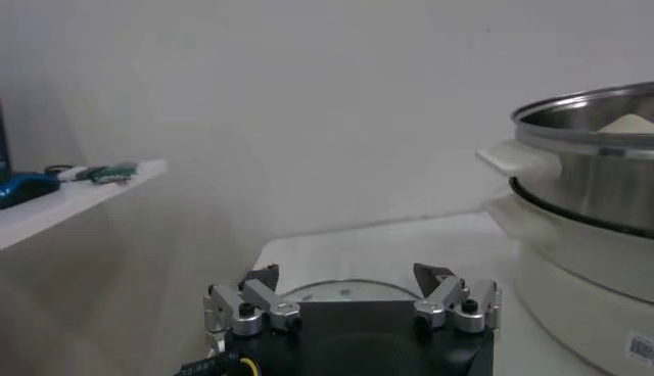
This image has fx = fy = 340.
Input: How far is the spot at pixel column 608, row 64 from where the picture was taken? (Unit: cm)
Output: 55.9
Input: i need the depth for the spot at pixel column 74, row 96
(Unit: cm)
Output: 62.9
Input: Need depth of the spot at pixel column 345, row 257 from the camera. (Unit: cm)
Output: 56.7
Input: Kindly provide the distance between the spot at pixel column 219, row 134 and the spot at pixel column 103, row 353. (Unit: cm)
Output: 63.5
